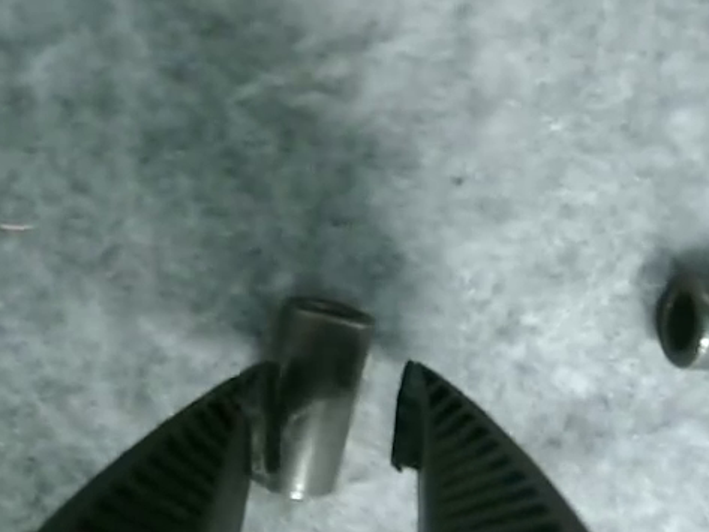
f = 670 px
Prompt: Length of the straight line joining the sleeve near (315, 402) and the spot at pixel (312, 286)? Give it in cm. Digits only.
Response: 2.4

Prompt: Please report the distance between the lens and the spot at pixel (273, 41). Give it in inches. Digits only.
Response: 5.0

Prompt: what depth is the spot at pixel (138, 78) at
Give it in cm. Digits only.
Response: 12.5

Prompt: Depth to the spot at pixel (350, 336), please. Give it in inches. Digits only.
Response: 4.7

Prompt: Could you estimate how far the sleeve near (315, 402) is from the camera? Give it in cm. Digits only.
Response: 11.9

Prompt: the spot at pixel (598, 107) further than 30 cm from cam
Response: no

